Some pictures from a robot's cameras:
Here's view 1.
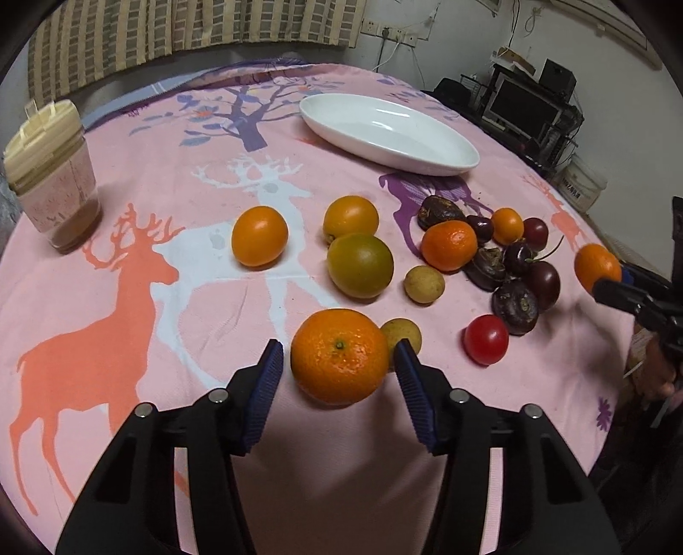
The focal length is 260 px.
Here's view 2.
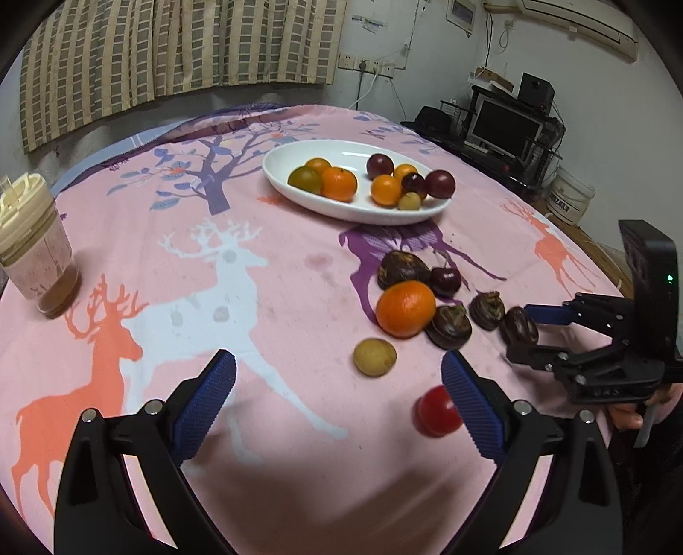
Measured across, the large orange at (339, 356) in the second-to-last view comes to 4.3 centimetres.
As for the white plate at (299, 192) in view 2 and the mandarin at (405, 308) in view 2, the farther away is the white plate.
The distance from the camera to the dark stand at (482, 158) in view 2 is 101.2 centimetres.
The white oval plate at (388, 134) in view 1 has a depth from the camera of 33.4 centimetres.
